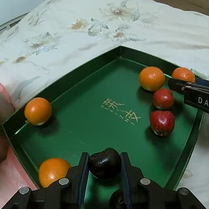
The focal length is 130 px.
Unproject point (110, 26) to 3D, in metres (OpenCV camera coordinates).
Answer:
(0.023, -0.310, 0.456)

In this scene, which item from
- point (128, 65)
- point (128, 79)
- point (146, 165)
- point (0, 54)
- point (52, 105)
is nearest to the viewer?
point (146, 165)

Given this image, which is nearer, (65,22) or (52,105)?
(52,105)

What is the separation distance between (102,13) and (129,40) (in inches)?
10.09

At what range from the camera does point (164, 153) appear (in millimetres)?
143

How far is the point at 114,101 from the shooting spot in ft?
0.685

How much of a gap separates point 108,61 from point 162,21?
375mm

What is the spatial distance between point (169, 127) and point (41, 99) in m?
0.174

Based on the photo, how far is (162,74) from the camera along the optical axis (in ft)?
0.664

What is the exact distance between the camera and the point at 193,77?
17.0 cm

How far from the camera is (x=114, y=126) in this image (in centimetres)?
17.5

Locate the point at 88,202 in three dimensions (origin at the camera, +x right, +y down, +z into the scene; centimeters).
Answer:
(-1.7, 10.1, 11.0)

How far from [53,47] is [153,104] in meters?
0.347

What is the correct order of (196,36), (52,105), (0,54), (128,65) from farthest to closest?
(0,54) → (196,36) → (128,65) → (52,105)

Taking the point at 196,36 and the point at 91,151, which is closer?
the point at 91,151

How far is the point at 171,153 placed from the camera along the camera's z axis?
142 millimetres

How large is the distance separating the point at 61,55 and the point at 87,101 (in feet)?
0.625

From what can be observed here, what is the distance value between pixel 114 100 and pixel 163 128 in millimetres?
91

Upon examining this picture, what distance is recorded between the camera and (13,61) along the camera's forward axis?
339 millimetres

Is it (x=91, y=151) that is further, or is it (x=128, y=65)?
(x=128, y=65)

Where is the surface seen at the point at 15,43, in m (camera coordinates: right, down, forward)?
(-0.425, -0.318, 0.492)

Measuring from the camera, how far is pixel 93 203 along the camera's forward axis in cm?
10.9

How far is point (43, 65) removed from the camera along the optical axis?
294 mm
